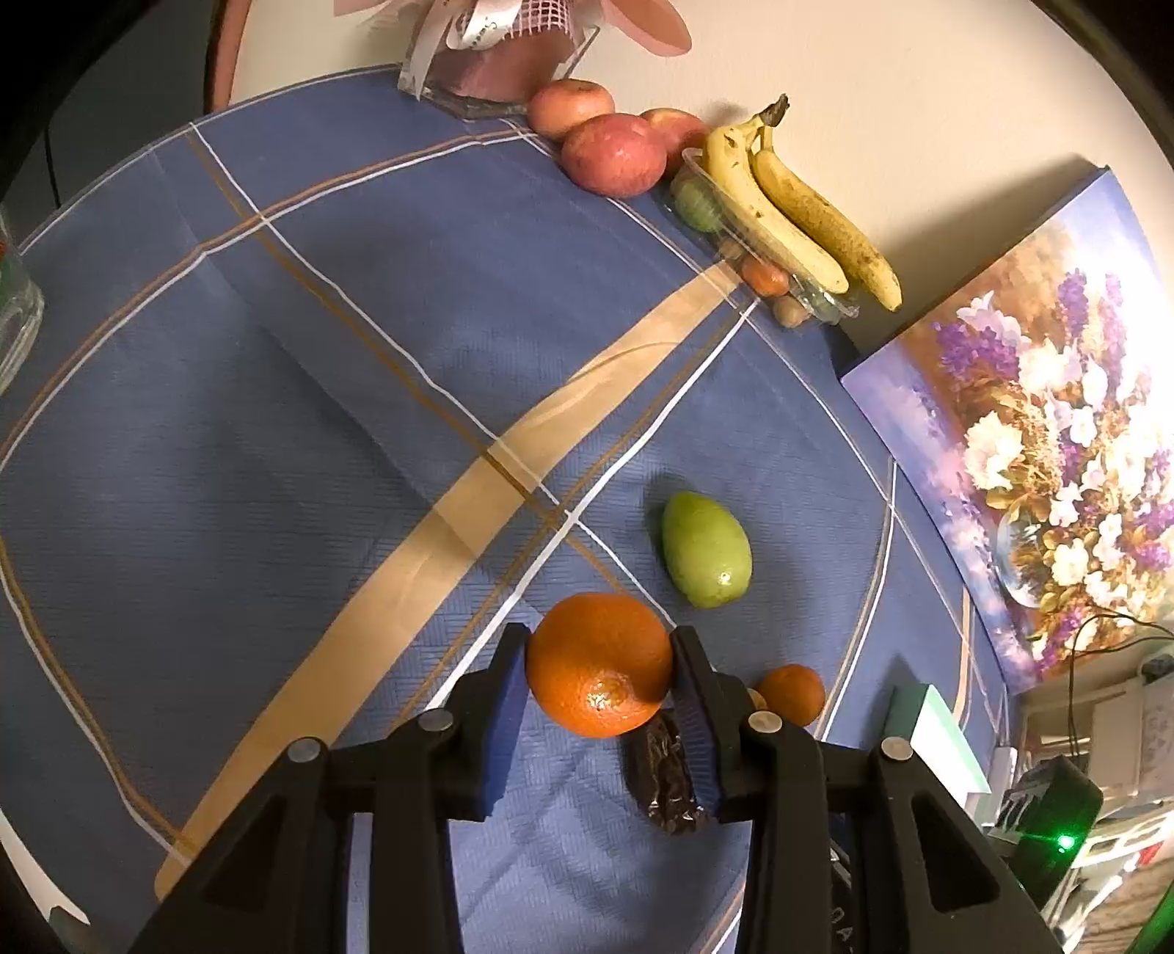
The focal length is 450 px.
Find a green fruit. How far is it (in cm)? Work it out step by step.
Position in the image: (706, 548)
Edges: (687, 492), (724, 603)
Span in the image = sqrt((724 - 687)**2 + (603 - 492)**2) = 117 px
Actual span ~ 5.0 cm
Distance = focal length * actual span / span in the image = 450 * 5.0 / 117 = 19.2 cm
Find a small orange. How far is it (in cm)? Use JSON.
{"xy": [596, 654], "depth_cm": 9.8}
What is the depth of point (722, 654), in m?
0.202
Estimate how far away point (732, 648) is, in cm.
20.6
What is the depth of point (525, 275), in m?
0.216
